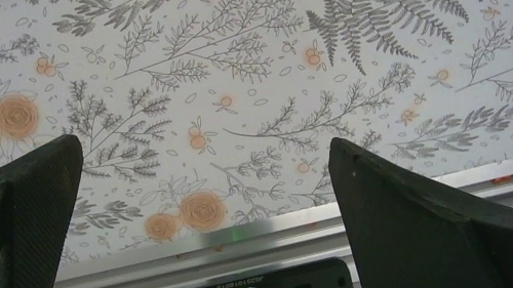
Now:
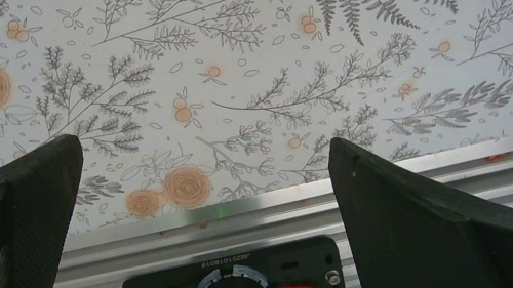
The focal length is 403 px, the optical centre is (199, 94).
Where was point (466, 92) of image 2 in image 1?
[466, 117]
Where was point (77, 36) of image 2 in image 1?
[100, 70]
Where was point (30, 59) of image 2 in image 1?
[57, 92]
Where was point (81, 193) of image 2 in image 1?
[102, 216]
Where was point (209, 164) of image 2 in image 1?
[223, 189]
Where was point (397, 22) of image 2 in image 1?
[396, 52]
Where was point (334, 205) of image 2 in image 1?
[344, 228]
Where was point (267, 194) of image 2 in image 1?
[278, 217]
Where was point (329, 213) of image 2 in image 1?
[339, 236]
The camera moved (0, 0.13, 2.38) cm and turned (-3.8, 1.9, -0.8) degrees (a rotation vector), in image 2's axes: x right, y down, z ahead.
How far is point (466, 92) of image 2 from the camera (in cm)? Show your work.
Same point in image 1: (466, 117)
Lens distortion: small
Without the rotation = (466, 117) rotated by (3.8, -1.9, 0.8) degrees = (447, 94)
Shift in x = 447 - 466 = -19 px
Pixels from centre = 447 - 199 = 248 px
Depth = (focal length * move right - pixels from centre * move ahead) / shift = (403 * 0 - 248 * 2.38) / (-19) = (0 - 590.24) / (-19) = -590.24 / (-19) = 31.1 cm
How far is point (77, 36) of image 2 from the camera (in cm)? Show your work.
Same point in image 1: (100, 70)
Lens distortion: small
Without the rotation = (100, 70) rotated by (3.8, -1.9, 0.8) degrees = (86, 41)
Shift in x = 86 - 77 = 9 px, too small to triangulate
Estimated depth ~ 30.4 cm
